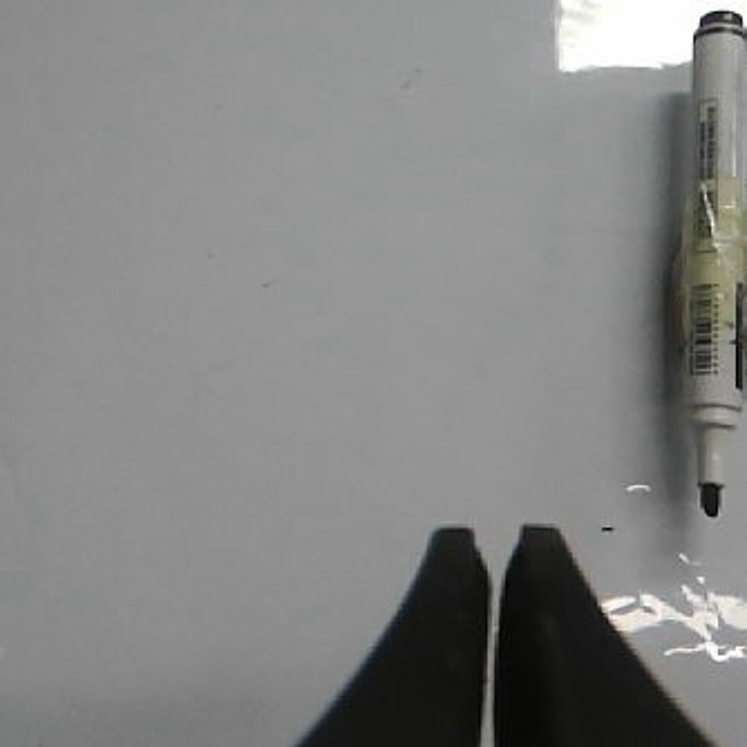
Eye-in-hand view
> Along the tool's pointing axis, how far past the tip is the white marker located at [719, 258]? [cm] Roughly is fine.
17 cm
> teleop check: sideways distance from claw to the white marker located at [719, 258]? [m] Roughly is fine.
Right by 0.06 m
